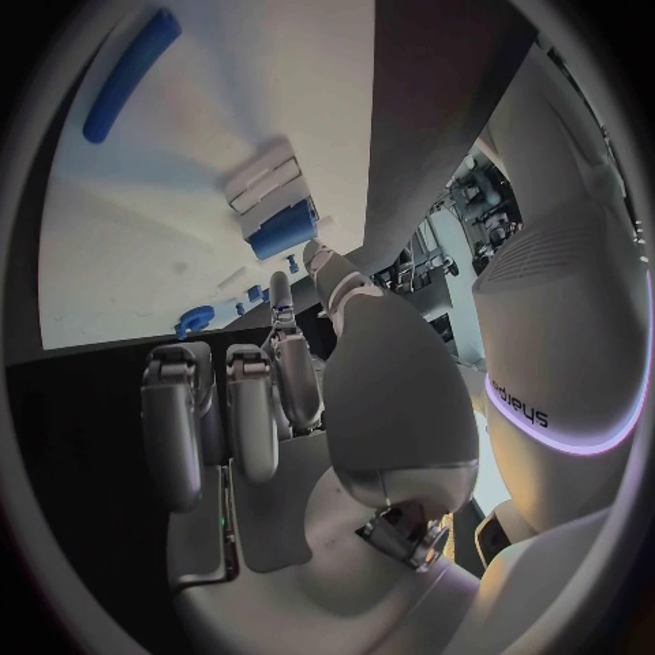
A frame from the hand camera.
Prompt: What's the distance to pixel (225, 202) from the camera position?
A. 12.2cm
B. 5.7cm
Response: A

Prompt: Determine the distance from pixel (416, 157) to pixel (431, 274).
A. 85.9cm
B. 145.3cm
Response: B

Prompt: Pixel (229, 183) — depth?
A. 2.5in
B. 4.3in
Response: B

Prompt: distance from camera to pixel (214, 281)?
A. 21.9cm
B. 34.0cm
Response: A

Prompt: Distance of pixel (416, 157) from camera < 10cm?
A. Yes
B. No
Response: B

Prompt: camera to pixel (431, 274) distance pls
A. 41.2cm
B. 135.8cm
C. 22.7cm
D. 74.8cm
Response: B

